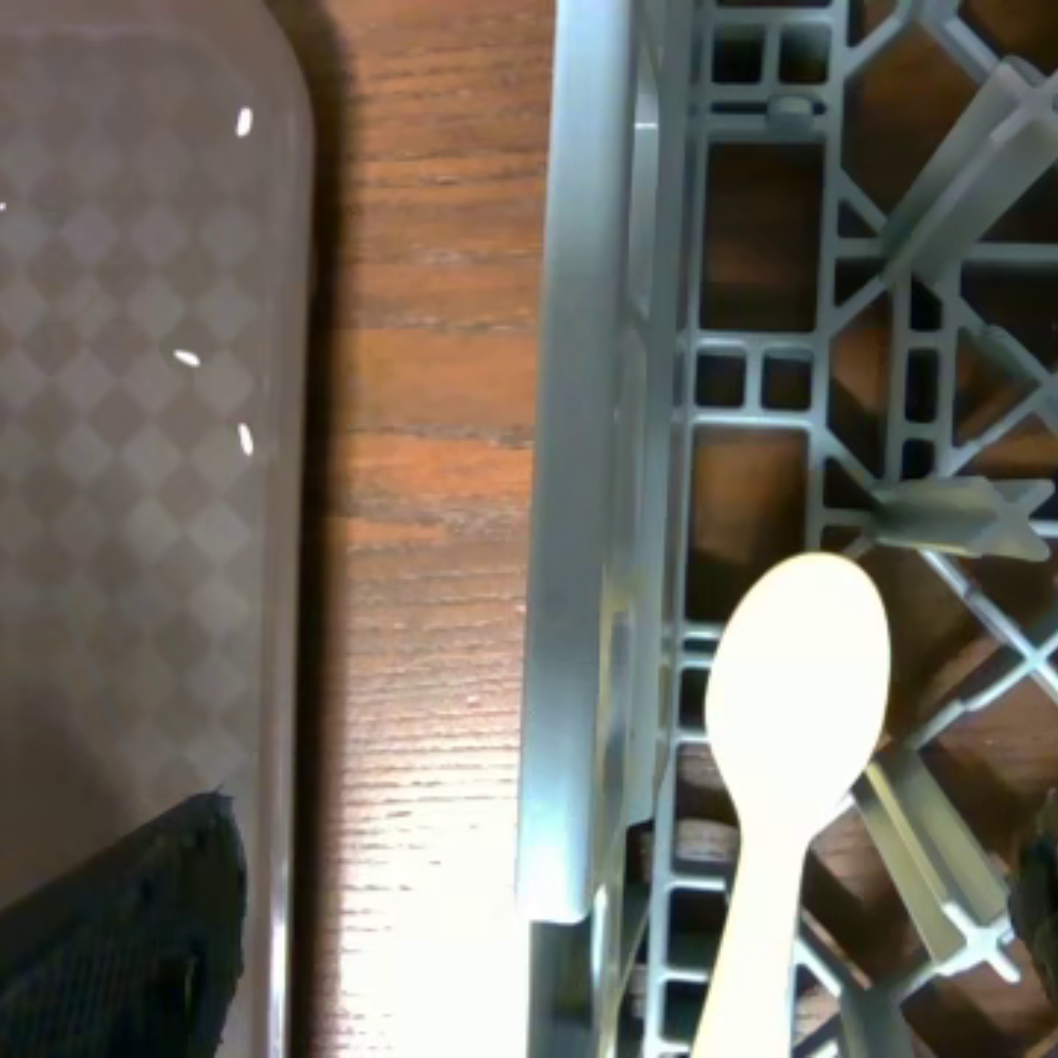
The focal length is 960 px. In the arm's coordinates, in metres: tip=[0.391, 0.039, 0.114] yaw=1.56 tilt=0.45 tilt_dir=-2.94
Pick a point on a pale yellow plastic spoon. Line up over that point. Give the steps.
Pale yellow plastic spoon: pixel (800, 659)
Where the gripper would land: (664, 729)
Offset right in the picture ≈ 0.024 m
Offset up in the picture ≈ 0.011 m
Picture right, in the arm's axes = (cos(yaw), sin(yaw)) = (cos(1.56), sin(1.56)) = (0.011, 1.000)
Picture up, in the arm's axes = (-sin(yaw), cos(yaw)) = (-1.000, 0.011)
Move = offset right × picture right + offset up × picture up = 0.024 × (0.011, 1.000) + 0.011 × (-1.000, 0.011) = (-0.011, 0.024) m
New position = tip + move = (0.391, 0.039) + (-0.011, 0.024) = (0.380, 0.063) m
Distance to move = √((-0.011)² + 0.024²) = 0.026 m
Lined up already (within 0.02 m)? 0.026 ≥ 0.02, so no
